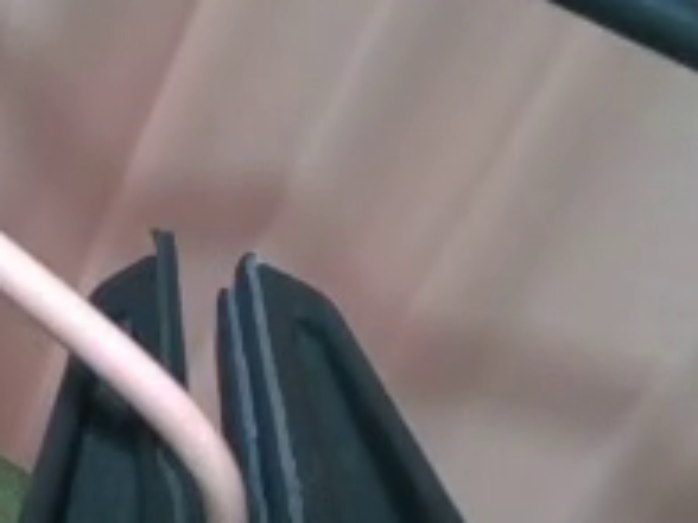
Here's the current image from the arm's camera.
Not the pixel distance, the real one: how far is point (404,364) from point (80,222)?
20.4 cm

what depth is point (80,222) at
64.7 cm

Based on this photo, what's the distance between point (653,407) and point (568,218)?
13.7 cm

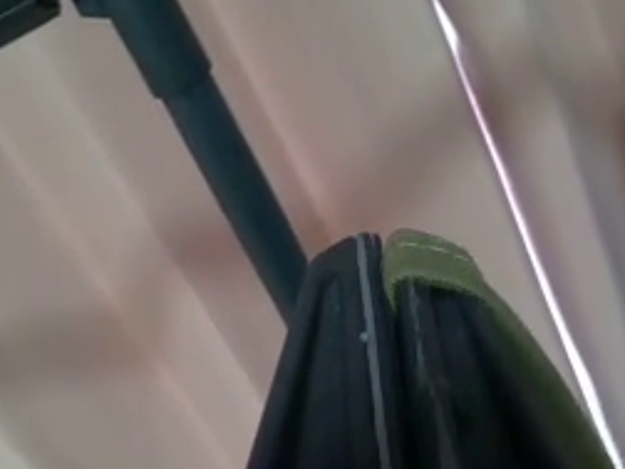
Not the pixel distance, the real one: how far is point (298,194) from point (182,93)?
21.8 cm

what depth is point (214,155) at
26.7 cm

Based on this photo, what's the distance between point (214,155) and point (487,13)?
22.9 cm

